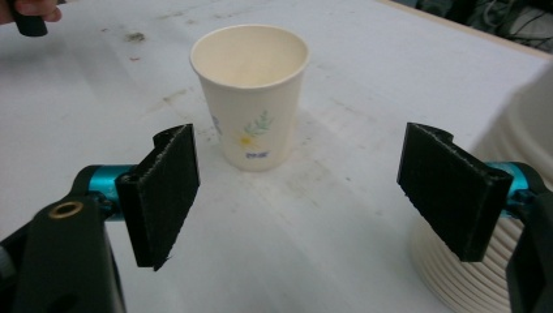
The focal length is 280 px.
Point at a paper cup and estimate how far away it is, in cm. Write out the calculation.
Position in the image: (248, 58)
Opposite edges: (229, 161), (255, 26)
Size in the image = √((255 − 229)² + (161 − 26)²) = 137 px
Real size ≈ 9.4 cm
Depth = focal length × real size ÷ size in the image = 280 × 9.4 ÷ 137 = 19.2 cm
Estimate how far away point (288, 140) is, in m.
0.205
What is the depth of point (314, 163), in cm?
21.4
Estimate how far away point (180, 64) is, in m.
0.308
